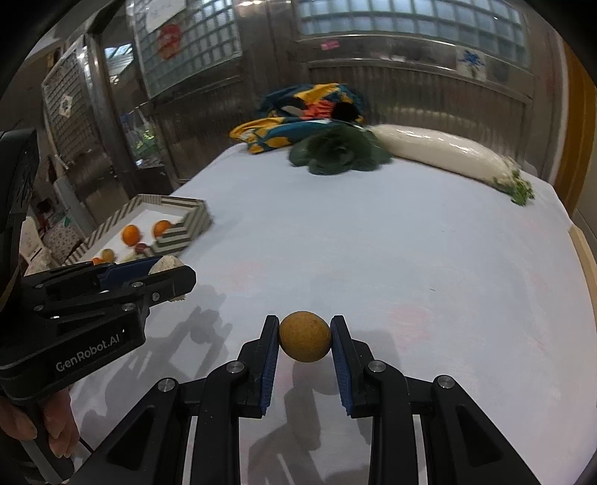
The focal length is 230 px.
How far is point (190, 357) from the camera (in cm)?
16.2
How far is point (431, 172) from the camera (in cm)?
32.6
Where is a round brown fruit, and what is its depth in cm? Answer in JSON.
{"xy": [305, 335], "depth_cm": 10.6}
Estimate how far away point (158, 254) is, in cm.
22.7
